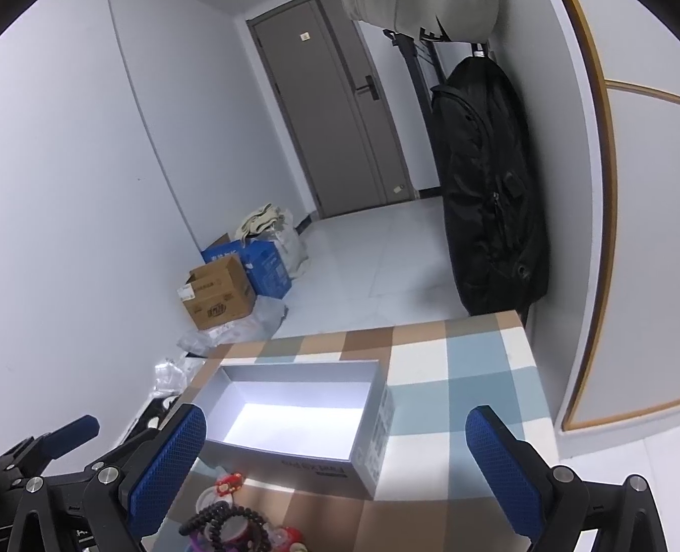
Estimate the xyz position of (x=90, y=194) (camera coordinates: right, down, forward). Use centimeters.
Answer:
(-92.4, -34.5, 86.3)

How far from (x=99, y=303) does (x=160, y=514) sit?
3.737ft

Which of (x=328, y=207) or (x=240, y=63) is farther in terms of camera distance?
(x=328, y=207)

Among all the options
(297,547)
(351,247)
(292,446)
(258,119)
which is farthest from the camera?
(258,119)

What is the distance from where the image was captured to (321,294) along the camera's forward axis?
1463mm

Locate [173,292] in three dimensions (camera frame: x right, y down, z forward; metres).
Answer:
(-0.724, 0.055, 1.218)

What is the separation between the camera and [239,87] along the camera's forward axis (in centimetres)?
192.8

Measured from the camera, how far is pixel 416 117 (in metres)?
2.142

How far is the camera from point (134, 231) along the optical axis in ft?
3.476

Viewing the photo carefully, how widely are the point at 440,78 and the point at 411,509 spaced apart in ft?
5.040

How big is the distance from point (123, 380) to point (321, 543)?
1.078m

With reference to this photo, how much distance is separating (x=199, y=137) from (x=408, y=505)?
1835mm

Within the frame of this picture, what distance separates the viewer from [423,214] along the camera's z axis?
2.083 m

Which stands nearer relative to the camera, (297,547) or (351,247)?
(297,547)

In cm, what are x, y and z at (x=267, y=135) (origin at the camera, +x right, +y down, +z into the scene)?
(-56.3, -113.2, 224.7)

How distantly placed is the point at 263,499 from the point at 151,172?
4.610 ft

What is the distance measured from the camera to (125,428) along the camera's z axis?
0.828m

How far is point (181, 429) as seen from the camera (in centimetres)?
8.1

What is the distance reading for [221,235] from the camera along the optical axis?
1599 mm

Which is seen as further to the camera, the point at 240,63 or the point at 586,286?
the point at 240,63

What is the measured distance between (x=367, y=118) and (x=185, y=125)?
139.3 cm

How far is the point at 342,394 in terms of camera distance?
0.276 meters

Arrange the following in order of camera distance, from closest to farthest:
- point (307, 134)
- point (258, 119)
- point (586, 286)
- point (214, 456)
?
point (214, 456), point (586, 286), point (258, 119), point (307, 134)
